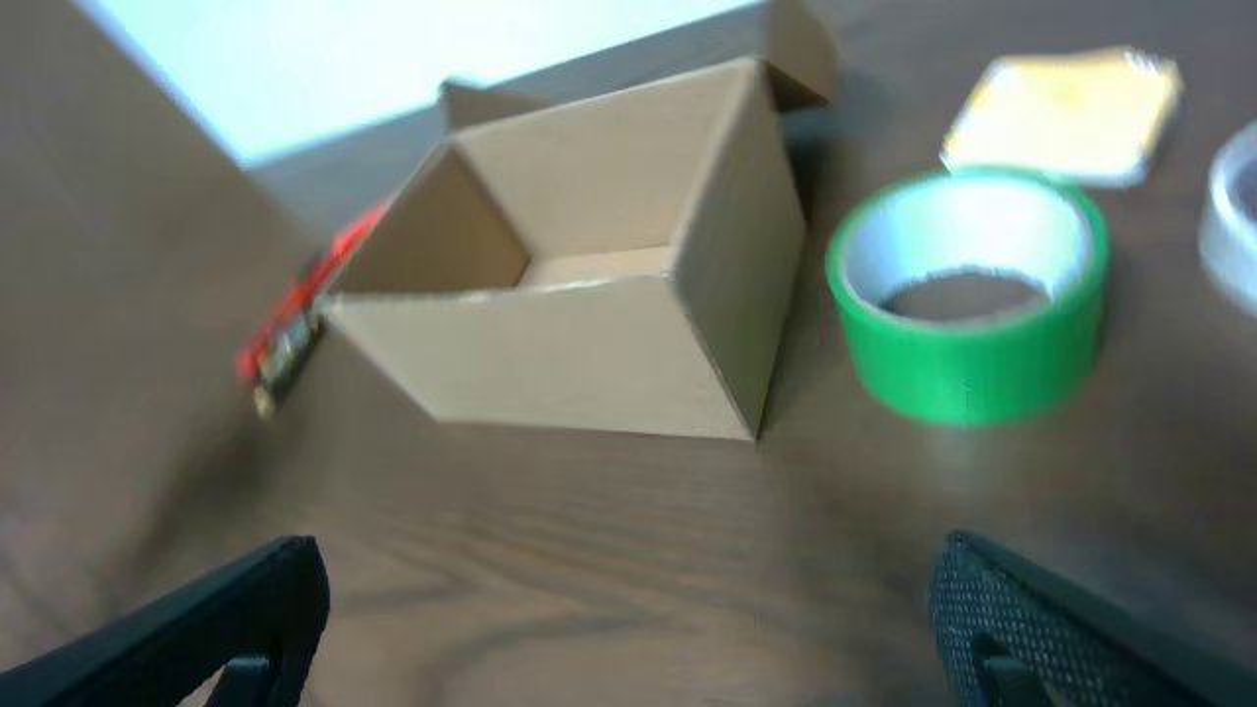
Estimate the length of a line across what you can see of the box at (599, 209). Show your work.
Actual span ≈ 21.1 cm
Edge pixels: (398, 197), (803, 222)
Span in the image = √((803 − 398)² + (222 − 197)²) = 406 px
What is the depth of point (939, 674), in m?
0.19
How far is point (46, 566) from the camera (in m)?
0.44
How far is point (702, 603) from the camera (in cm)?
23.0
